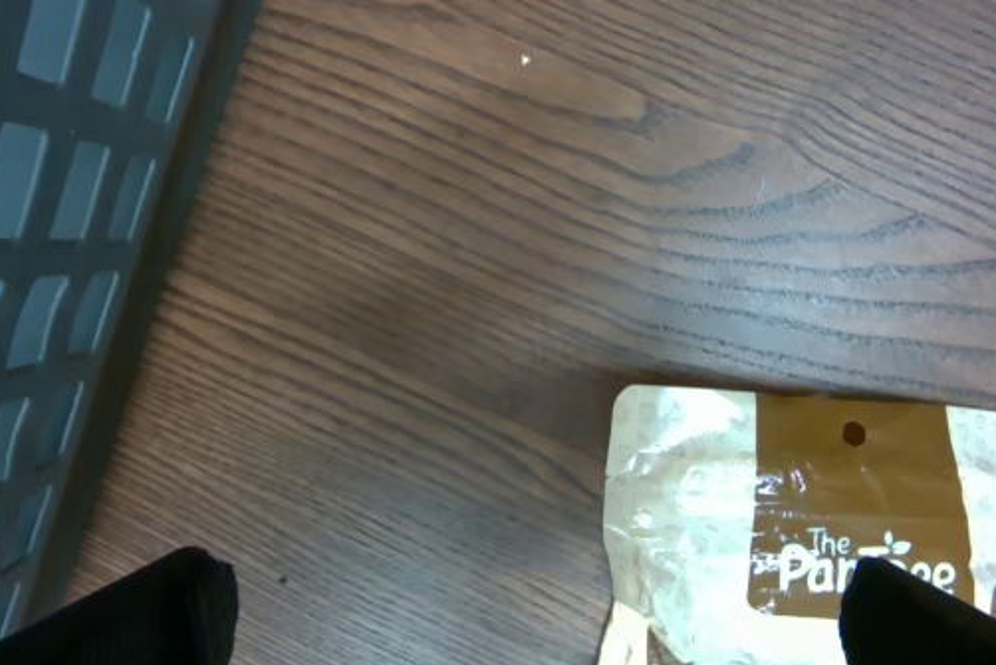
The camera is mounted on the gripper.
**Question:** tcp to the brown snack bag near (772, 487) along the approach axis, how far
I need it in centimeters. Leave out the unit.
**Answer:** 8.4

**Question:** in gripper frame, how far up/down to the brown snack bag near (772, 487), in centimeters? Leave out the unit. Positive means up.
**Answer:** -4.6

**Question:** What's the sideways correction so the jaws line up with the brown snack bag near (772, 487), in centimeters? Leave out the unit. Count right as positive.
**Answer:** +7.3

